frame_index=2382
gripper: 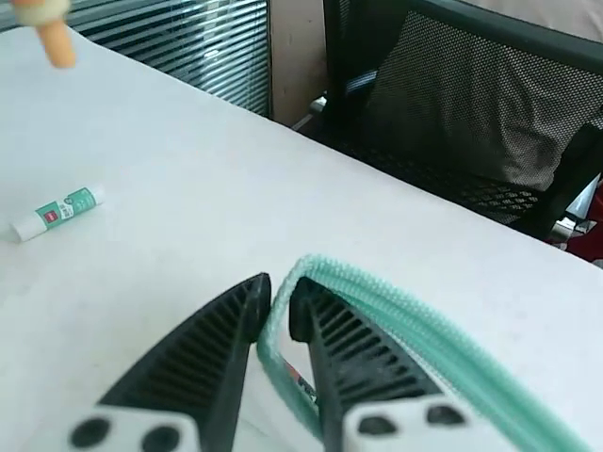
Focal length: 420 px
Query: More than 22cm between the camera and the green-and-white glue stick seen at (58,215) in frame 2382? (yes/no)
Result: Yes
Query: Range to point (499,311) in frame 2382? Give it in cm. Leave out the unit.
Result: 37.2
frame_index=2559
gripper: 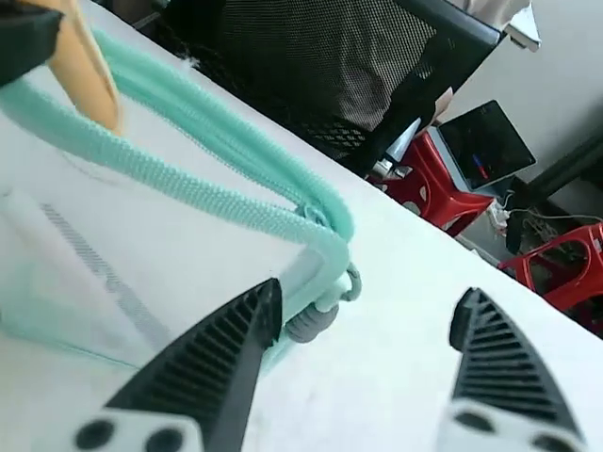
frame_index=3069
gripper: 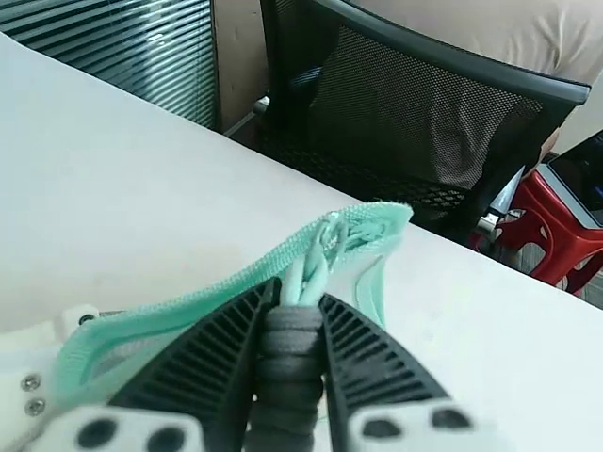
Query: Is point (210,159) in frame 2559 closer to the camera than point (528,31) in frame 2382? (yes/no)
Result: Yes
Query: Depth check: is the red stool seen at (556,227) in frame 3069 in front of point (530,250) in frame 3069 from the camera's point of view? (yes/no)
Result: Yes
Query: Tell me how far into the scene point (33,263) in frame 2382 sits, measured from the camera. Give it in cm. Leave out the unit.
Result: 32.7
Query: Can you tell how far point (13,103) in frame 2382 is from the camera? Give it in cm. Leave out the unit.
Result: 44.4
